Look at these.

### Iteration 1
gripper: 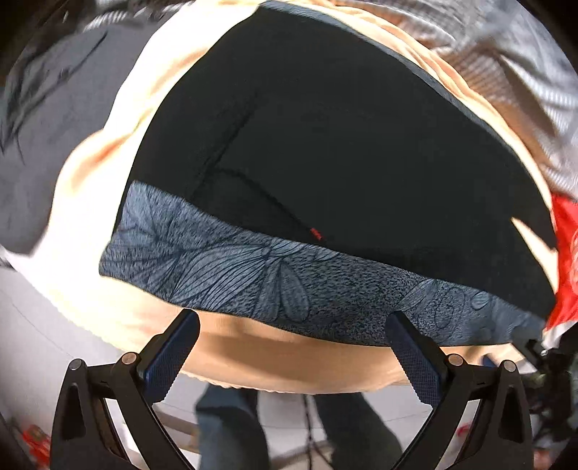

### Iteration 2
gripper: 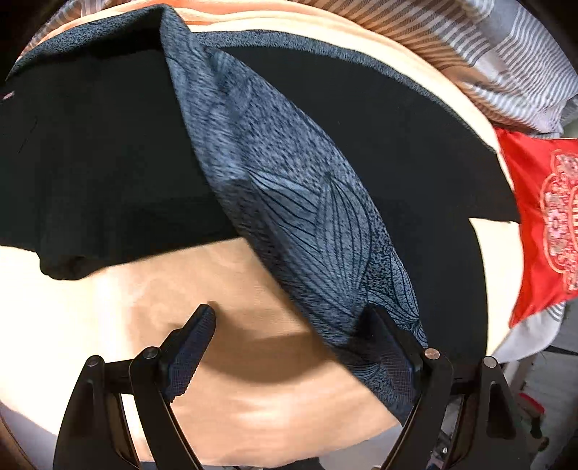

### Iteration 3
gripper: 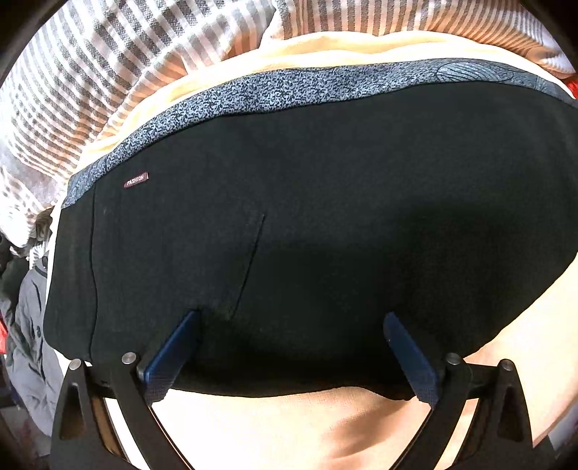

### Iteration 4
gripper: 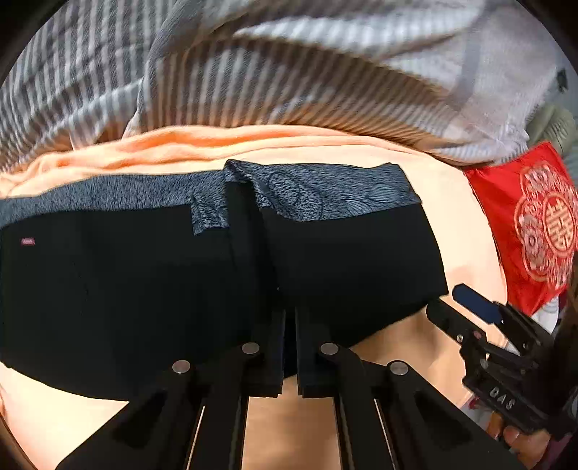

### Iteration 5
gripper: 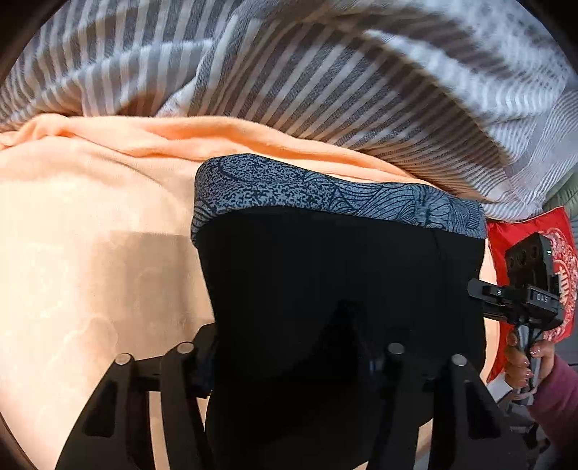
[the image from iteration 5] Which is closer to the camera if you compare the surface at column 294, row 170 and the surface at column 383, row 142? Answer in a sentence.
The nearer to the camera, of the surface at column 294, row 170 and the surface at column 383, row 142, is the surface at column 294, row 170.
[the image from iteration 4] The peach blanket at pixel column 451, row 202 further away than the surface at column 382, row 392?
Yes.
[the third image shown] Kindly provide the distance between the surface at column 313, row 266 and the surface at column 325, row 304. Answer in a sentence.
From the surface at column 313, row 266 to the surface at column 325, row 304 it is 23mm.
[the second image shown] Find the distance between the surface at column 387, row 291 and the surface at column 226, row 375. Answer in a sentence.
Between the surface at column 387, row 291 and the surface at column 226, row 375, the distance is 118mm.
